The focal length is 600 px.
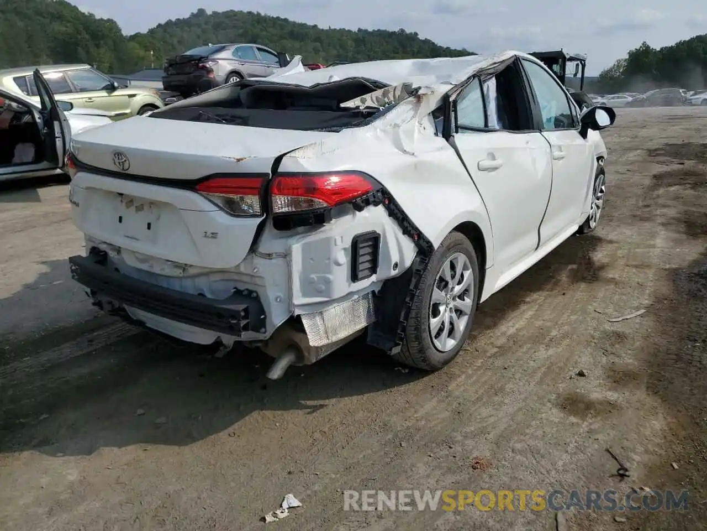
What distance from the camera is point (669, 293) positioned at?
15.0 feet

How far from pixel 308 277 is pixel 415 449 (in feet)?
3.18

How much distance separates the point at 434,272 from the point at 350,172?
2.59 feet

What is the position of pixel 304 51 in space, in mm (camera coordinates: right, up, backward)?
(-5164, 22299, -62375)

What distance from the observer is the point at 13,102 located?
8.12 m

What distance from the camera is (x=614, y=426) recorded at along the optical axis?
9.65 ft

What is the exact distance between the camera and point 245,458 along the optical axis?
2.75m

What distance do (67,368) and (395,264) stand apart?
2.11 m

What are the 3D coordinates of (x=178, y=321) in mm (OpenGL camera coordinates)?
(-815, -258, -2775)

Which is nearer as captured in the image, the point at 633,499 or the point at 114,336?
the point at 633,499

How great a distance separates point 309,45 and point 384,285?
68269 millimetres

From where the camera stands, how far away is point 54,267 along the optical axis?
5.31m

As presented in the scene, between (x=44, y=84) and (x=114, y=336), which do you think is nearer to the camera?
(x=114, y=336)

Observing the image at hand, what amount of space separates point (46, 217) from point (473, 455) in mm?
6250

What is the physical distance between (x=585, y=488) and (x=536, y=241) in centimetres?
218

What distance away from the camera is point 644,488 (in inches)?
99.1

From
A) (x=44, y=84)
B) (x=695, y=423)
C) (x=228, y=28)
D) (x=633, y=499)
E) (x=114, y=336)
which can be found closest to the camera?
(x=633, y=499)

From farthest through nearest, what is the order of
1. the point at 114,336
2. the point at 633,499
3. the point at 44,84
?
the point at 44,84
the point at 114,336
the point at 633,499

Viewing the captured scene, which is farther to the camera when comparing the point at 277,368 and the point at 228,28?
the point at 228,28

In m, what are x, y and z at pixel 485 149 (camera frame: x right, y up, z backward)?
(0.78, 0.68, -3.53)

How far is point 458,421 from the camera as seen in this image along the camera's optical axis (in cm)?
301

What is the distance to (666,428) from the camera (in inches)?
115

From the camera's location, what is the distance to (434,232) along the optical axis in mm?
3027
